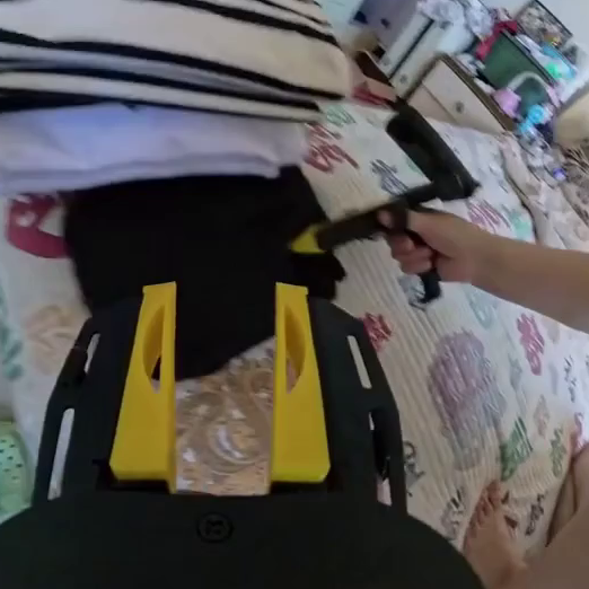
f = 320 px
<question>How far is the spot at <233, 367> from me, looking through this camera? I need it in centimeters. Leave out the unit.</question>
<answer>26.8</answer>
<question>Which sits in front relative to the camera, the spot at <498, 357> or the spot at <174, 526>?</question>
<answer>spot at <174, 526></answer>
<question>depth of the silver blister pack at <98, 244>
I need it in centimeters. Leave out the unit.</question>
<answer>Not in the image.</answer>
<question>Work out how far the black shirt at <196, 256> is from the camera's viewpoint. I need it in centimeters. Leave out the unit.</question>
<answer>27.4</answer>
